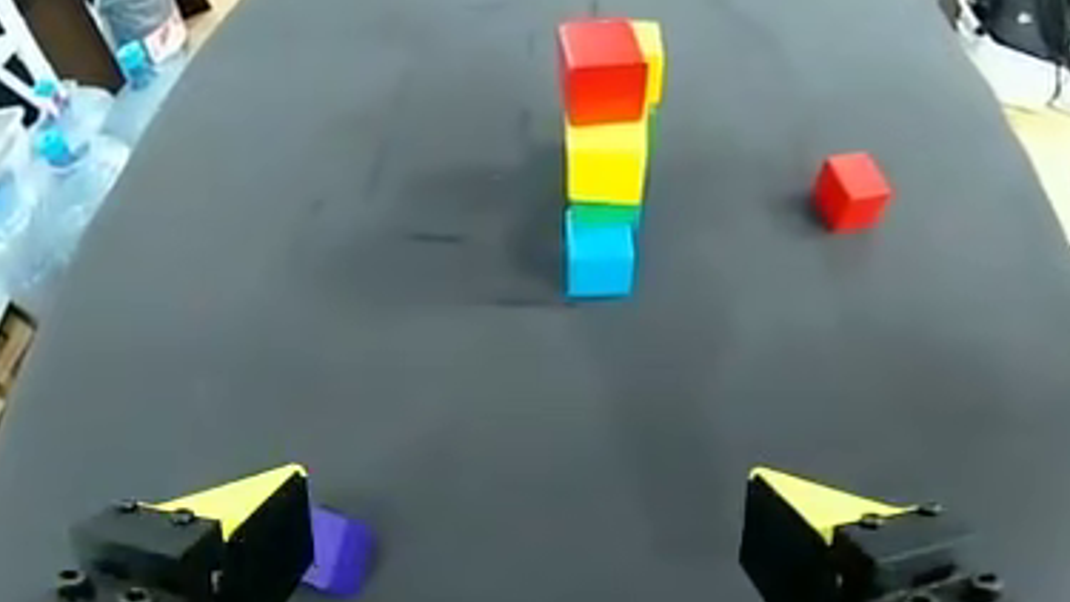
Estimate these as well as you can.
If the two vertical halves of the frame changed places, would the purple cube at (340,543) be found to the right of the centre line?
yes
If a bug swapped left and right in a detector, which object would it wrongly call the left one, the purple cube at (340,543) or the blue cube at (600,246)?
the blue cube
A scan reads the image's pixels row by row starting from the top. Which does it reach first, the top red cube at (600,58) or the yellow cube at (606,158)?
the top red cube
